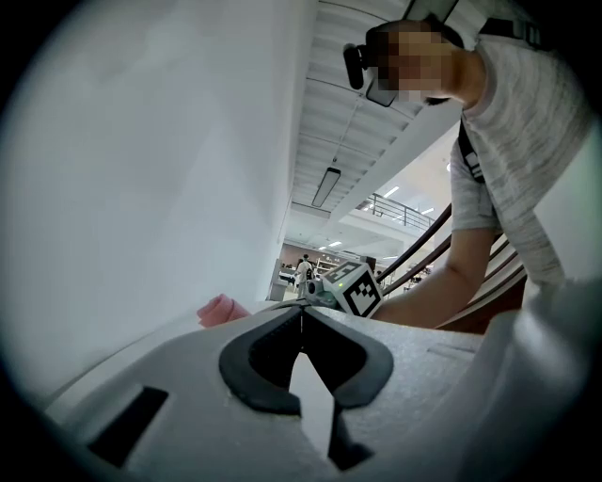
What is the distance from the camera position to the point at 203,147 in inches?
9.31

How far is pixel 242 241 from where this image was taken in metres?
0.727

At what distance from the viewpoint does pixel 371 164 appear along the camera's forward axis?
6.051ft

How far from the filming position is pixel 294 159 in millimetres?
2024

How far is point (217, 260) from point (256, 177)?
43.8 cm

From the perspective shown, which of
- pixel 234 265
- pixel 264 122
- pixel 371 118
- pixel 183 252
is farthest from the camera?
pixel 371 118

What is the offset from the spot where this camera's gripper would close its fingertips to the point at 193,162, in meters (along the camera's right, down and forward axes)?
(-0.229, -0.211, 0.116)

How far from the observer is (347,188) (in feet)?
8.791

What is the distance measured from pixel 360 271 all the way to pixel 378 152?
2094 millimetres

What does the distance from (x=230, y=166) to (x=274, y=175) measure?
2.330 ft

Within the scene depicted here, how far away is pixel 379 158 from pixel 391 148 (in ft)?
0.889

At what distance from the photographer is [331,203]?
3535 mm

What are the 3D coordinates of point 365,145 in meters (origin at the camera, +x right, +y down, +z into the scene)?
(0.823, -1.222, 1.550)

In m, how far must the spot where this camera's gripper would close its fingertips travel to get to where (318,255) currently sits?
5.743

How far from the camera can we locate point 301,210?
4.235 meters

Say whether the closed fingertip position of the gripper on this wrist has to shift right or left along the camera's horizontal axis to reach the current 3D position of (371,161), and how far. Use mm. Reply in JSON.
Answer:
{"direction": "right", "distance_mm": 999}

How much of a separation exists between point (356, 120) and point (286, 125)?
36.97 inches

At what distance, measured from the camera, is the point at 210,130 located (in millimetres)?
232

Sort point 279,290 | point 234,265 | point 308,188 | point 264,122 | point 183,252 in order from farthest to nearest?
1. point 279,290
2. point 308,188
3. point 234,265
4. point 264,122
5. point 183,252

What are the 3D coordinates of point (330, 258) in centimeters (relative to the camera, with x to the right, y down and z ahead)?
(117.4, 76.4, 568.3)

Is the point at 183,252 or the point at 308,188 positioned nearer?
the point at 183,252

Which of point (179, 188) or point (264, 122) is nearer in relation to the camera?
point (179, 188)

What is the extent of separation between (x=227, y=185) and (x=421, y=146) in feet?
6.042

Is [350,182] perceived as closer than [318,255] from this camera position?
Yes

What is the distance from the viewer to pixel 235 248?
0.654 m

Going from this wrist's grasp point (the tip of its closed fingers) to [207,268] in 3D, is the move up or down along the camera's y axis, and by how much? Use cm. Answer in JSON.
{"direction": "down", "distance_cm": 4.3}

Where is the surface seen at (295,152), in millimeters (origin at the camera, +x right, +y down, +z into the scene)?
(-89, -1309, 1919)
